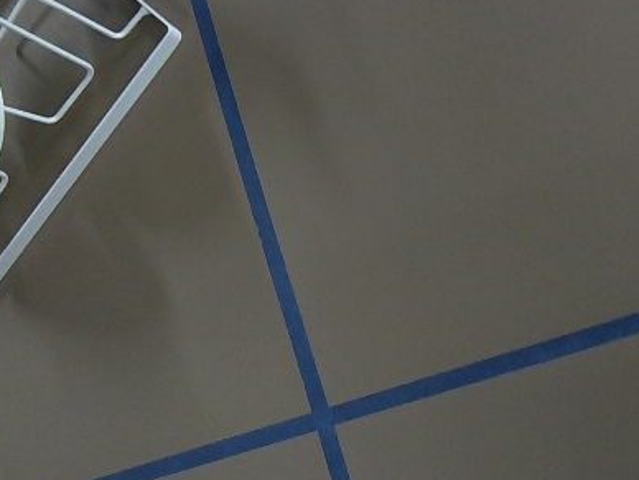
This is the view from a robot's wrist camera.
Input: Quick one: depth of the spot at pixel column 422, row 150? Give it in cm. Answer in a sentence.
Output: By my estimate, the spot at pixel column 422, row 150 is 40.8cm from the camera.
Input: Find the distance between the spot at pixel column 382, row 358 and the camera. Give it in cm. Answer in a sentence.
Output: The depth of the spot at pixel column 382, row 358 is 40.8cm.
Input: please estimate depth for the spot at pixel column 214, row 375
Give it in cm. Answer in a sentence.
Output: In camera coordinates, the spot at pixel column 214, row 375 has a depth of 43.7cm.
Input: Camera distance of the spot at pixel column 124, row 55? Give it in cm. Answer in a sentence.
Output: The photo places the spot at pixel column 124, row 55 at a depth of 46.1cm.
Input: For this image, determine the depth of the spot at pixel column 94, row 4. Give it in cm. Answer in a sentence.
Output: In camera coordinates, the spot at pixel column 94, row 4 has a depth of 47.0cm.
